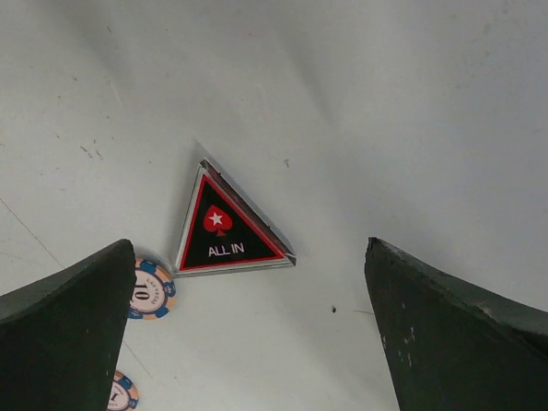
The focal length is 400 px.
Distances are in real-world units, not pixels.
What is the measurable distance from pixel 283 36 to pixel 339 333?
15.8cm

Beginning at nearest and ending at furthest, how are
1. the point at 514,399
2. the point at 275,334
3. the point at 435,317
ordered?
1. the point at 514,399
2. the point at 435,317
3. the point at 275,334

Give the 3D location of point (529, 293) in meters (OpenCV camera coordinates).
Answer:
(0.125, 0.043, 0.202)

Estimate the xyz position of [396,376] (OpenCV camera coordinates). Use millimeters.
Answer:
(37, 52, 122)

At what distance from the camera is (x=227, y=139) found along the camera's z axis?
7.52 inches

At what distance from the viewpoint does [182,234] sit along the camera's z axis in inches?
8.16

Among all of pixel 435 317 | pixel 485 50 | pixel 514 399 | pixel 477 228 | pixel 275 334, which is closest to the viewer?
pixel 514 399

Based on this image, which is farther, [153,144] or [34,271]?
[34,271]

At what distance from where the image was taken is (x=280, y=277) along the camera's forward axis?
217 mm

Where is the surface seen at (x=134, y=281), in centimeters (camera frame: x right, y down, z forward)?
(-5.2, 2.8, 14.3)

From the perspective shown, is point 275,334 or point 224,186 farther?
point 275,334

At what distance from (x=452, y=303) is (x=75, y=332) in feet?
0.293

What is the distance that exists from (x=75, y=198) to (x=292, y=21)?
0.482 ft

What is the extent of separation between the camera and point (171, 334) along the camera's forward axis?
241 millimetres

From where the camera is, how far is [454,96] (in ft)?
0.565

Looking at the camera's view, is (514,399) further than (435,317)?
No

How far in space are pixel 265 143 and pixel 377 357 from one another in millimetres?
137

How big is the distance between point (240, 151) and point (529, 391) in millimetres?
150

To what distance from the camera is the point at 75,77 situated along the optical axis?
0.189 metres

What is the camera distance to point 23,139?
0.671 feet

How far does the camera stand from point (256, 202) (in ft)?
0.662

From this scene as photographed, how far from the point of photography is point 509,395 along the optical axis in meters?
0.070

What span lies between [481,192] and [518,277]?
50mm
